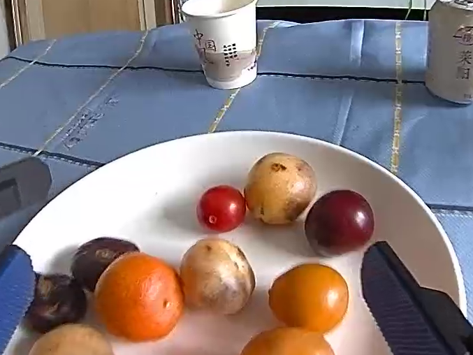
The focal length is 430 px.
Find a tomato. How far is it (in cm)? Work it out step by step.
Location: (221, 209)
Endpoints: (198, 208), (245, 208)
Span in the image = 245 - 198 = 47 px
True span: about 2.9 cm
Depth = focal length * true span / span in the image = 430 * 2.9 / 47 = 26.5 cm
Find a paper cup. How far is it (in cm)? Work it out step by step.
Location: (221, 17)
Endpoints: (193, 39), (256, 39)
Span in the image = 256 - 193 = 63 px
True span: about 5.9 cm
Depth = focal length * true span / span in the image = 430 * 5.9 / 63 = 40.3 cm
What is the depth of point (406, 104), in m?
0.352
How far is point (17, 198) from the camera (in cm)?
15.3
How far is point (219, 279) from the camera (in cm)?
19.9
